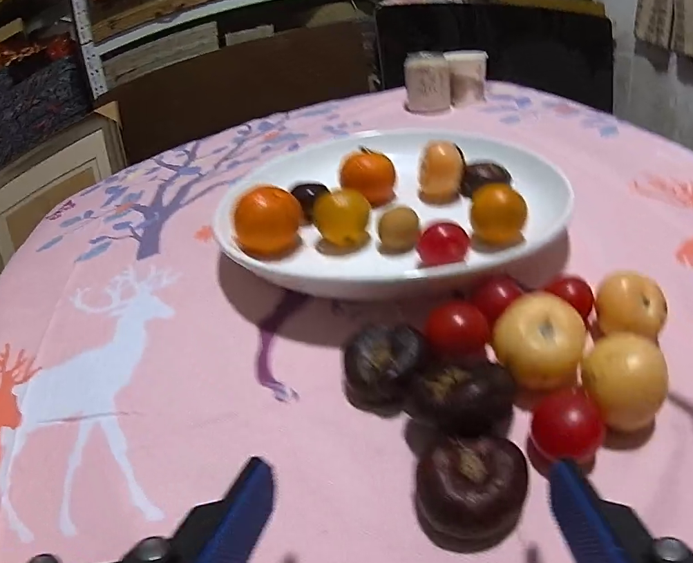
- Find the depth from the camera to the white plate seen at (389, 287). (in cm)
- Somewhere near 20.7 cm.
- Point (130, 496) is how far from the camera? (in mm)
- Around 160 mm.
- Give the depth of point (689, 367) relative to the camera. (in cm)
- I'd estimate 16.5 cm.
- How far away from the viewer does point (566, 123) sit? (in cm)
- 49.6 cm from the camera.
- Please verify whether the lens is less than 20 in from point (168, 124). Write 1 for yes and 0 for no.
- 0
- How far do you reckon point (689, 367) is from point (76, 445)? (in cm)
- Just about 33.4 cm.
